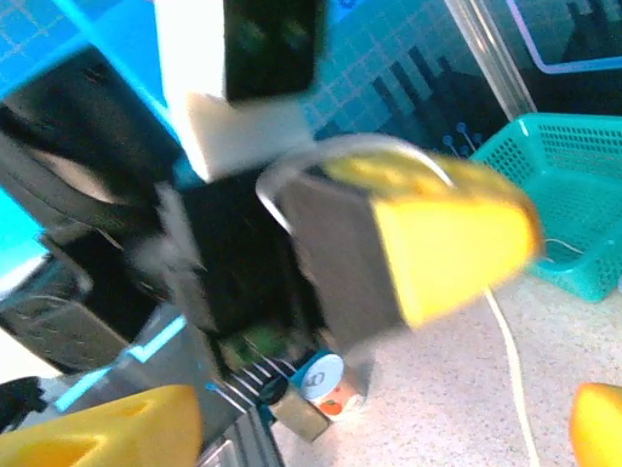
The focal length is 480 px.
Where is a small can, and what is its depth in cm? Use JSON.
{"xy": [331, 386], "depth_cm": 64.9}
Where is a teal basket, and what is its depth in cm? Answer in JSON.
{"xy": [606, 180], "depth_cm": 72.1}
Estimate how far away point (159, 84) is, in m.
0.661
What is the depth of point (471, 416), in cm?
56.1
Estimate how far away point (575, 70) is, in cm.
75.6
